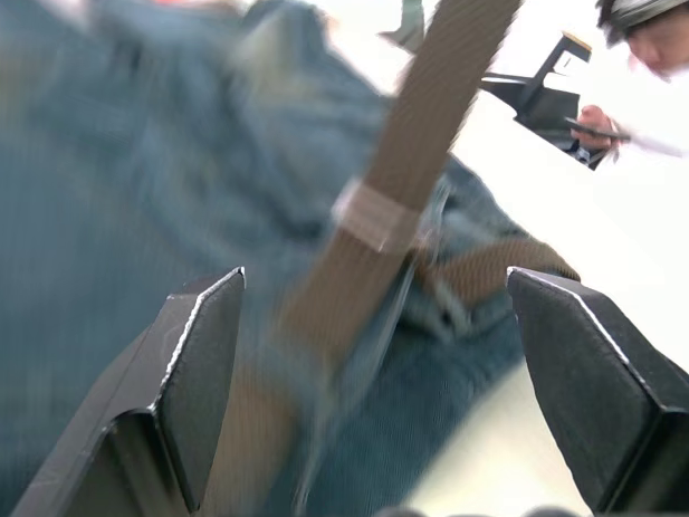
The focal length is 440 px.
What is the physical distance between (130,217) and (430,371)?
16.6 cm

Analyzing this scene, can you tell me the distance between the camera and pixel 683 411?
0.190ft

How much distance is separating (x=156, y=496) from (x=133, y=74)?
0.328 m

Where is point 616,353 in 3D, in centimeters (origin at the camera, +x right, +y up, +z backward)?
(4.1, -1.4, -6.6)

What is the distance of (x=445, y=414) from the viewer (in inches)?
7.86

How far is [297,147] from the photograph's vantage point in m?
0.326

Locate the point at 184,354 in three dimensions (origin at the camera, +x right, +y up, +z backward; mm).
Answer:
(-24, -15, -67)

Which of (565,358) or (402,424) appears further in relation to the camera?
(402,424)

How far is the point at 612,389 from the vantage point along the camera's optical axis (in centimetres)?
6.6

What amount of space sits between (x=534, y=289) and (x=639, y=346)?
0.088ft

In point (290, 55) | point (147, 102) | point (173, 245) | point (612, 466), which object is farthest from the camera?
point (290, 55)

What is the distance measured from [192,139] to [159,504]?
0.257 m

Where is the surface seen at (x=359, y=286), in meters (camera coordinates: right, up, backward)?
(0.005, -0.010, -0.150)

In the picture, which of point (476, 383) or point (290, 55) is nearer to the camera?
point (476, 383)

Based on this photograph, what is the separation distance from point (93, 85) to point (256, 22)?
0.781ft

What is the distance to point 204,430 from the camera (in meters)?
0.073

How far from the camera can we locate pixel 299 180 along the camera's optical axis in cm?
29.6

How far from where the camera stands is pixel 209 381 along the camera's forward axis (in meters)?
0.076

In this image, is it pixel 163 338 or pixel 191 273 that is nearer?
pixel 163 338

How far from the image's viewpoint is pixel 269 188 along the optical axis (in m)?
0.277

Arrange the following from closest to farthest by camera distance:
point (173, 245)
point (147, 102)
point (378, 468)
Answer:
point (378, 468), point (173, 245), point (147, 102)

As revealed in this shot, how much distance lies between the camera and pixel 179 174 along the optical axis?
9.98 inches
